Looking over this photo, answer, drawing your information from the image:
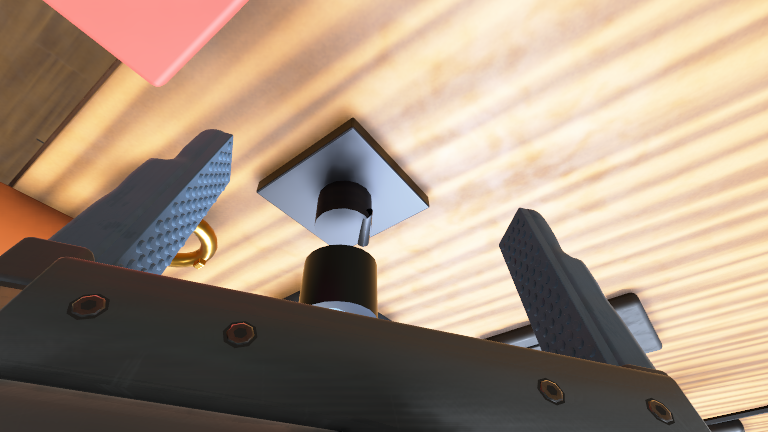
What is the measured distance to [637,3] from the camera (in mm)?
269

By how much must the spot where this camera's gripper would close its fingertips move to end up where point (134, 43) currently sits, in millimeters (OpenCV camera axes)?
(-138, -89, 67)

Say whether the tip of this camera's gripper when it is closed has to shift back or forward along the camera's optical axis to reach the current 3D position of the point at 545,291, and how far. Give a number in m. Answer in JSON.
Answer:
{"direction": "back", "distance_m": 0.029}

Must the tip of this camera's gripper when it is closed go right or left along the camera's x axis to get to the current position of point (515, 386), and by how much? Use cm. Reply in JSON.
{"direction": "right", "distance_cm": 2.4}

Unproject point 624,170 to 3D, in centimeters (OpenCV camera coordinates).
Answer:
(23.4, -4.4, 37.9)

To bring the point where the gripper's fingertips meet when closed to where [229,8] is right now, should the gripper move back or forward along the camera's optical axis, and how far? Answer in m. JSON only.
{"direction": "forward", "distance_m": 0.055}

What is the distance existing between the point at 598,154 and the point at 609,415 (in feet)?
1.161

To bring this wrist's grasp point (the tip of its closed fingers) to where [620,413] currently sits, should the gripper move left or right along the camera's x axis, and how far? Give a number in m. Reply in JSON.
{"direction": "right", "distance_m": 0.042}

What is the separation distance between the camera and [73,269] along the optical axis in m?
0.058

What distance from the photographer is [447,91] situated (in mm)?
314

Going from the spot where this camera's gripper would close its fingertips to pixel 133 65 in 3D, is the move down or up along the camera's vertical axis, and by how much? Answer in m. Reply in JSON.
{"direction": "up", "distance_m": 0.080}

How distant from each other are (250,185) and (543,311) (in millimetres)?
322

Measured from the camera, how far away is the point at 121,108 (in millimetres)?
318

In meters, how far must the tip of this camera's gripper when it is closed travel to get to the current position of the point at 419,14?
0.179

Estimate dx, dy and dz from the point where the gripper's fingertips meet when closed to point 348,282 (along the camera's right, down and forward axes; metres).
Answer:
(-0.023, 0.056, 0.127)

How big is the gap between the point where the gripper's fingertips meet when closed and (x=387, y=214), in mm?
241

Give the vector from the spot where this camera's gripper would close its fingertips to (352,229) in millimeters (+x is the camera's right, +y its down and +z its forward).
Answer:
(-26, 21, 202)

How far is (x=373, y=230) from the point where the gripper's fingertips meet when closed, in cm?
26.0

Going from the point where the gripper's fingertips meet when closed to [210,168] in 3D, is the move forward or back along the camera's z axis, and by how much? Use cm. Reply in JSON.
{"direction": "back", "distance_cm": 3.1}

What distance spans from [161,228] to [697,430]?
0.380 feet
